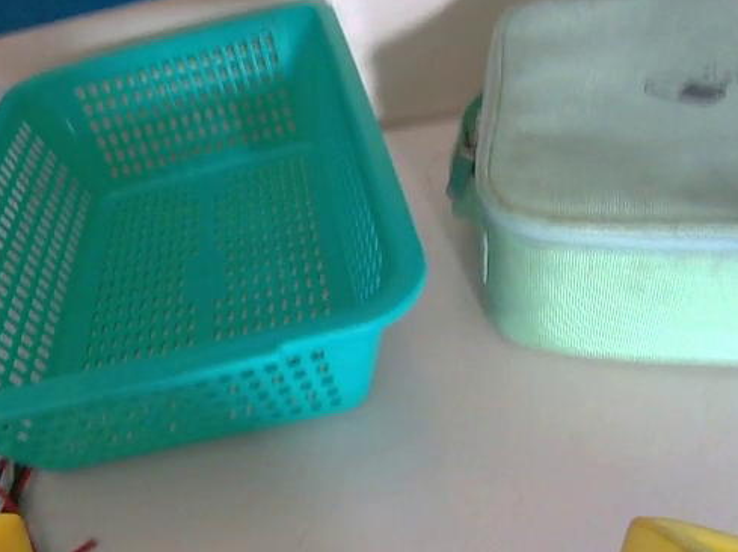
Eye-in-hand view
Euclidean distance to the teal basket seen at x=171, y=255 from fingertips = 38.0 centimeters.
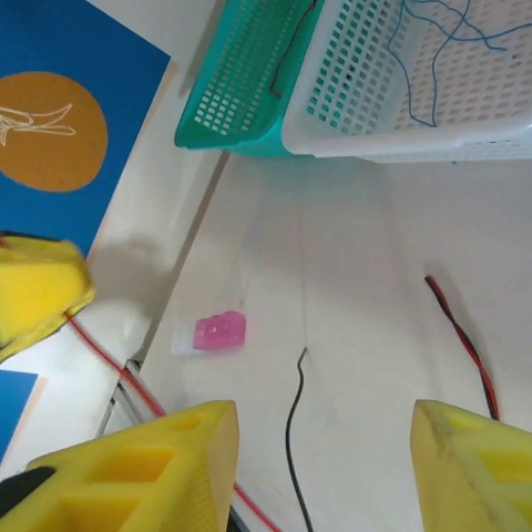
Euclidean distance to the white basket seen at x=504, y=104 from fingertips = 35.9 centimeters.
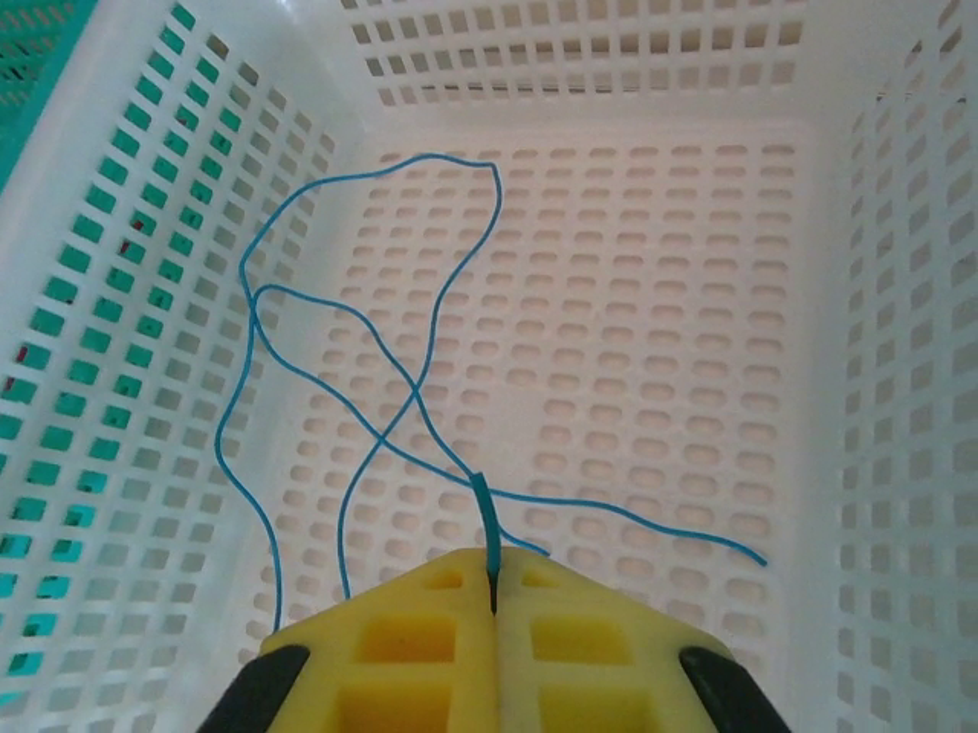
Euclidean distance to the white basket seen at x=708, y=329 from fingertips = 13.6 centimeters.
